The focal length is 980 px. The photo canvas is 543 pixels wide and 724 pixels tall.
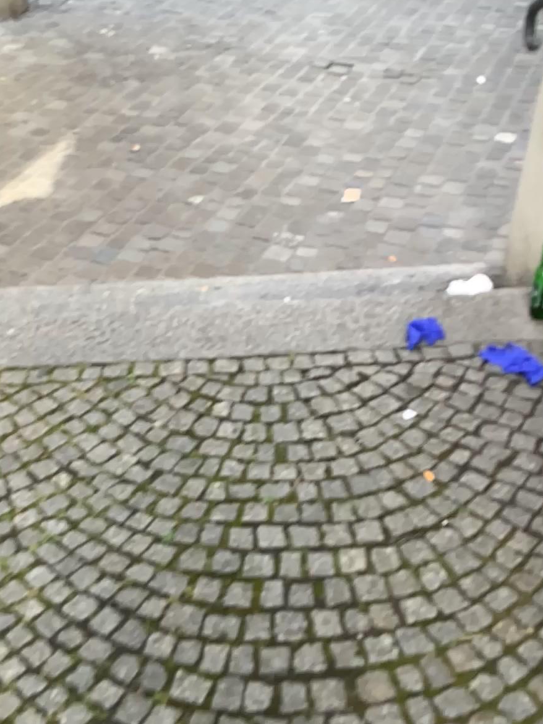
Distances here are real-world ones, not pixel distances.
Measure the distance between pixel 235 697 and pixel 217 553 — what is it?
1.11 feet

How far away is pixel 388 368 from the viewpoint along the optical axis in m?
2.44

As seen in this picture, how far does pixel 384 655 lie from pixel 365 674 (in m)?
0.05

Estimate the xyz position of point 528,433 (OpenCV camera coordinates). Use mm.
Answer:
(577, 159, 2220)

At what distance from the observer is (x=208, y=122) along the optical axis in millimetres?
4674

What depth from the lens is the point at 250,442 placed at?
2239 mm

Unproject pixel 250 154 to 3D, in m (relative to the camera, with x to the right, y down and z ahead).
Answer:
(-0.10, -0.93, 4.37)

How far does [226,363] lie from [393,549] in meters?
0.72

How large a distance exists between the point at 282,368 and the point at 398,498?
52 cm

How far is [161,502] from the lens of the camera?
6.83ft

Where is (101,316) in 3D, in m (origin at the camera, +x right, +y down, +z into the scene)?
(-0.46, -0.12, 2.64)

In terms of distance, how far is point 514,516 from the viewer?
201 centimetres

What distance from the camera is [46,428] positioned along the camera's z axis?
7.52 feet

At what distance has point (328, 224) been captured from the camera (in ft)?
12.7

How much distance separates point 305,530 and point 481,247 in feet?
6.50

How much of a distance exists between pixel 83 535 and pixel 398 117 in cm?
319

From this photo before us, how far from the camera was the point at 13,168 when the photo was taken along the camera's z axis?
169 inches

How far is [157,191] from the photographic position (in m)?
4.09
